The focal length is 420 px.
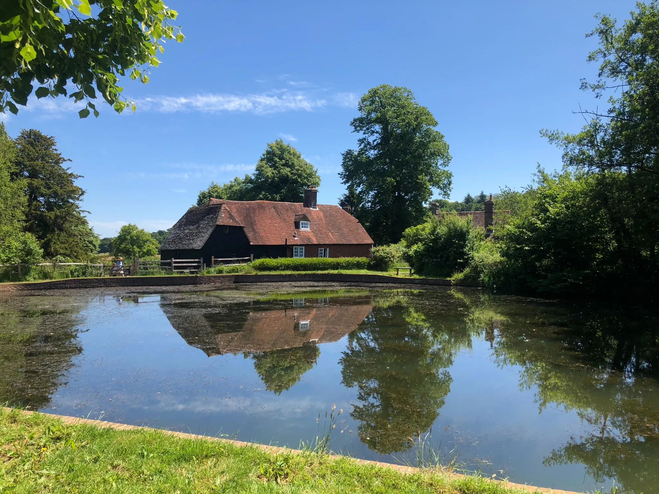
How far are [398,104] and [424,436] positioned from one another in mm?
42453

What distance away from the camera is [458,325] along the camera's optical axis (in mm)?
13680

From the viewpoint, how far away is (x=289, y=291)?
24219 millimetres

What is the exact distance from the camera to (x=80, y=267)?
92.1 feet

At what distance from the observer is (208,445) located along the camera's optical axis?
4.45 meters

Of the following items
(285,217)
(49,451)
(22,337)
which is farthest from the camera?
(285,217)

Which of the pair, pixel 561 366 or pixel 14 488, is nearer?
pixel 14 488

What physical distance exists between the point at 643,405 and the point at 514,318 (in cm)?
825

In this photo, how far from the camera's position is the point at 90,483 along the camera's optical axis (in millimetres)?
3611

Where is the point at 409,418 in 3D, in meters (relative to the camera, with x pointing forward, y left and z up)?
(6.33, -1.21, -2.61)

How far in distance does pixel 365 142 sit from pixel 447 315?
3357 cm

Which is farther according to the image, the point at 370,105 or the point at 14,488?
the point at 370,105

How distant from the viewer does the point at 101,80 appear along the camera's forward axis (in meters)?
4.49

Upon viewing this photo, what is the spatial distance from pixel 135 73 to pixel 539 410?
7737 mm

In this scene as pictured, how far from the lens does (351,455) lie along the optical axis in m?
5.00

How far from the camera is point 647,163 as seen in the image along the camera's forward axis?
16.5 meters

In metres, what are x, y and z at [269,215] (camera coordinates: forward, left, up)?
(38.66, 5.53, 2.96)

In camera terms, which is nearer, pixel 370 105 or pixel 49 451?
pixel 49 451

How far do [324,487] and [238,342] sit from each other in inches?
309

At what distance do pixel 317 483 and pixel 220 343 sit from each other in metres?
7.85

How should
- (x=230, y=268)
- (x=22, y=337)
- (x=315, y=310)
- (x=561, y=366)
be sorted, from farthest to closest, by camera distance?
(x=230, y=268), (x=315, y=310), (x=22, y=337), (x=561, y=366)

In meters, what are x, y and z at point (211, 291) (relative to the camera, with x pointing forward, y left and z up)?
(24.22, 6.86, -2.57)

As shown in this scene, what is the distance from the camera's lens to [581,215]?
786 inches
